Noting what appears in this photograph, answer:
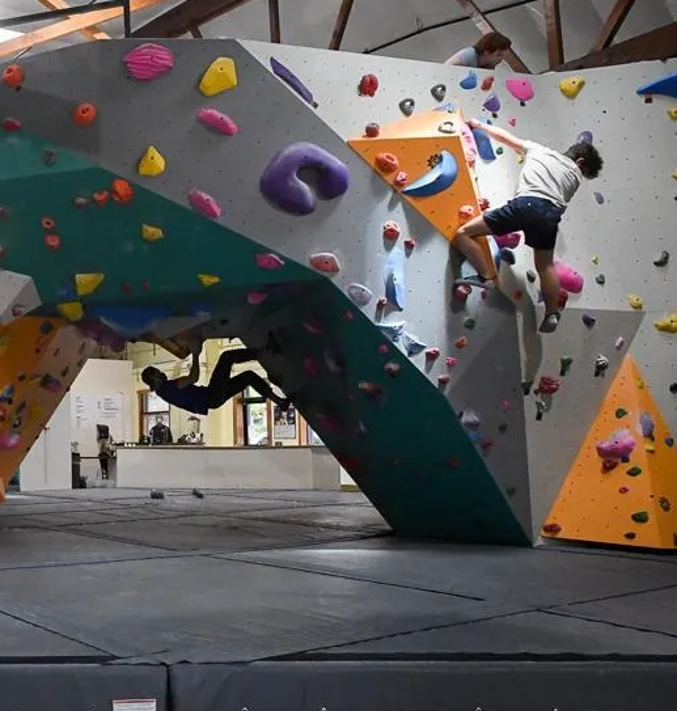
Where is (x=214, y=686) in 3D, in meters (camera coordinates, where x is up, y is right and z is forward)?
(-0.88, -0.33, 2.48)

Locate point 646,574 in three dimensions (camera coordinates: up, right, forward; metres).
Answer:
(-0.98, 1.39, 4.23)

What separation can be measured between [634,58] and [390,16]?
11.7 ft

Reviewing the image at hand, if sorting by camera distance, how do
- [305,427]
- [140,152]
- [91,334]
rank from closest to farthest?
[140,152] < [91,334] < [305,427]

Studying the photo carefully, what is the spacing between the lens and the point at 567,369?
522 cm

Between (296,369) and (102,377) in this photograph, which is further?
(102,377)

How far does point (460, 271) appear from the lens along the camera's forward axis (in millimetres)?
5093

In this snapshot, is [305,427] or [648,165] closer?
[648,165]

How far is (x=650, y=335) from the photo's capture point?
5.31 m

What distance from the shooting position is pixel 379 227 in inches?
196

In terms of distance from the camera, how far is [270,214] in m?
4.83

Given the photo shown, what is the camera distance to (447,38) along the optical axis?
33.5 feet

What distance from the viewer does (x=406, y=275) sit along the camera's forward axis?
16.4ft

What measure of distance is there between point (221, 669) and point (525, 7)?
28.4 feet

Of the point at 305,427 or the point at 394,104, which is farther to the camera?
the point at 305,427

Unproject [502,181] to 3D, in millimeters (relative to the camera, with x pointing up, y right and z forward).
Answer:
(974, 916, 5287)

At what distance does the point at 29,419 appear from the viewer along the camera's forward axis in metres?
6.92

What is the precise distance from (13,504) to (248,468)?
11.1 ft

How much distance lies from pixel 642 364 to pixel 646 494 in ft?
2.47

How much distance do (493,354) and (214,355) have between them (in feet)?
41.0

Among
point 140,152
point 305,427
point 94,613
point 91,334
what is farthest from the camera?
point 305,427

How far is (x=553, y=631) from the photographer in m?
2.95

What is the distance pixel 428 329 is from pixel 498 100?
1.45m
